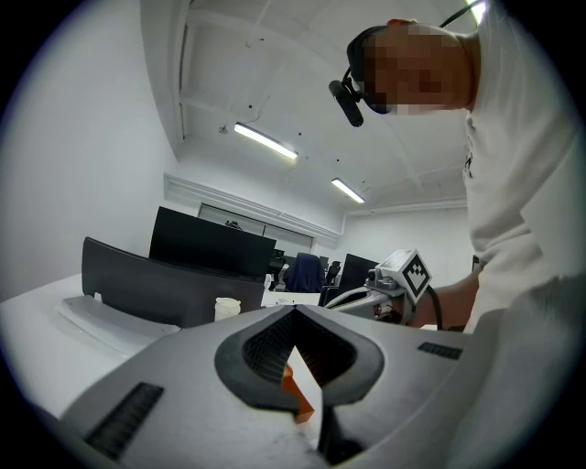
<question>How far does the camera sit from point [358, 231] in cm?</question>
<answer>420</answer>
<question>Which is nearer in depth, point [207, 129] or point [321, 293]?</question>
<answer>point [321, 293]</answer>
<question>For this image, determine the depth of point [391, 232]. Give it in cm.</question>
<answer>333</answer>
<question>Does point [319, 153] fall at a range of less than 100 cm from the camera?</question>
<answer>No.</answer>
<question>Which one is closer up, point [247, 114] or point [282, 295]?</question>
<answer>point [282, 295]</answer>
